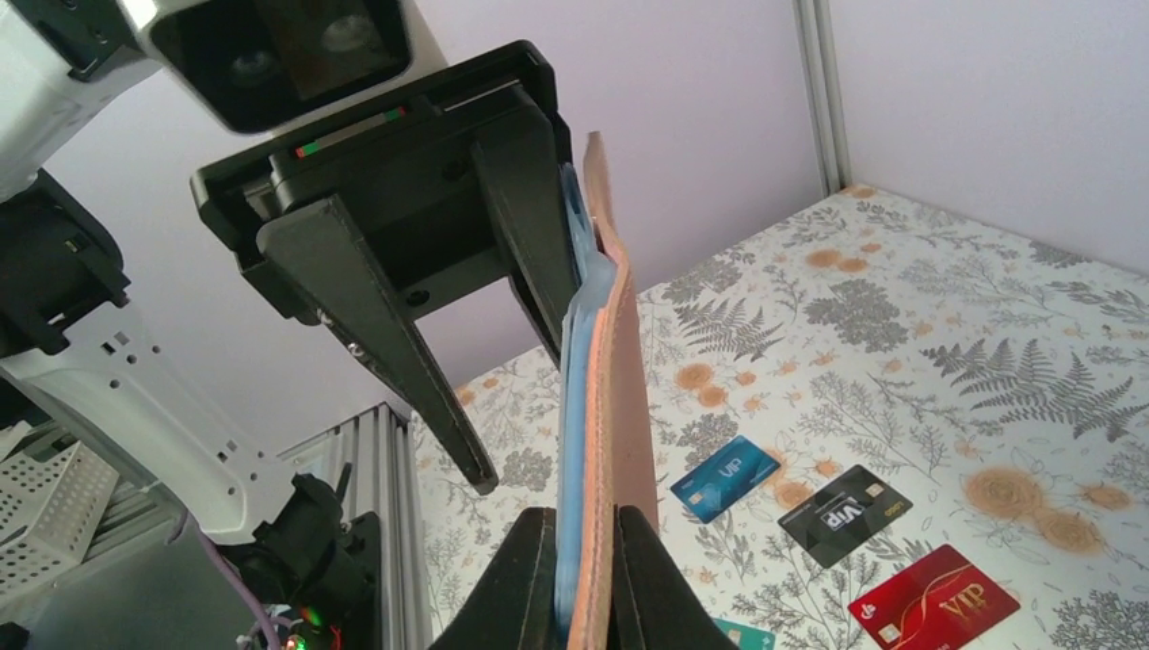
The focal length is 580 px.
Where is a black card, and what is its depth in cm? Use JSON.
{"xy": [855, 507], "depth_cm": 44.5}
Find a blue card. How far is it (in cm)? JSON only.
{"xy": [740, 466], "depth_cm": 51.5}
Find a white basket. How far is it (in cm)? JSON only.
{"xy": [57, 490], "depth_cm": 79.3}
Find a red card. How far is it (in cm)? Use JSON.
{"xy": [939, 603], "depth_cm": 37.2}
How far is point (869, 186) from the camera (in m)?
0.807
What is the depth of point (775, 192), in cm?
84.5
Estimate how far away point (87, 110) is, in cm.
26.6
